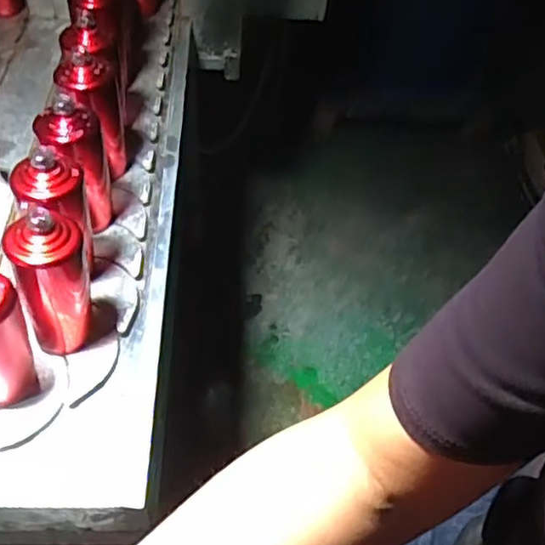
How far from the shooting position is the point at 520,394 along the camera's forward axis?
249 mm

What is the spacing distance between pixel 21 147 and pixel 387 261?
1.263m

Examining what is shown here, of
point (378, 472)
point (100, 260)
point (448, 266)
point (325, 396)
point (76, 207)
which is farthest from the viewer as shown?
point (448, 266)

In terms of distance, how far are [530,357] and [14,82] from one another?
1195 mm

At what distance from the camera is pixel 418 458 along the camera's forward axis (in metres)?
0.291

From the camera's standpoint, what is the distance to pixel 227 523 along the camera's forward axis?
0.321 metres

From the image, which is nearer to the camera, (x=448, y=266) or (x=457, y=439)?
(x=457, y=439)

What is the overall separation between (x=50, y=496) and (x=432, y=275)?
1476mm

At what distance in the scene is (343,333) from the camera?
1.831 meters

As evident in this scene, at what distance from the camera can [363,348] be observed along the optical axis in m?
1.840

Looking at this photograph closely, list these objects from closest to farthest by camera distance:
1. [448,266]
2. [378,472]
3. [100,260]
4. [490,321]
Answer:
1. [490,321]
2. [378,472]
3. [100,260]
4. [448,266]

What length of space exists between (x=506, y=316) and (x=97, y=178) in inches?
31.49

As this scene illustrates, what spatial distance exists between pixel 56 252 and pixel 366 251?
58.66 inches

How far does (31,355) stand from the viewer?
2.516ft

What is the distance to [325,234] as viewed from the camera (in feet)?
6.755

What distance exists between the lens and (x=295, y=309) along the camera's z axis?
1.800m

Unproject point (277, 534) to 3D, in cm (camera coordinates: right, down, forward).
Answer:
(0.2, 12.7, 30.8)

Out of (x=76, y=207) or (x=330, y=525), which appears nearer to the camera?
(x=330, y=525)

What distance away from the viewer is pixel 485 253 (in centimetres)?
217.2

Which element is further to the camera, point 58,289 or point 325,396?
point 325,396

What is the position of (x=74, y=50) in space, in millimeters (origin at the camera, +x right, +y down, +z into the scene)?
(-294, -327, 996)

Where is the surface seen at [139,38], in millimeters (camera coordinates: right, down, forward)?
(-281, -492, 1423)

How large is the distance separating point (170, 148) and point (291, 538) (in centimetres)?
88.9
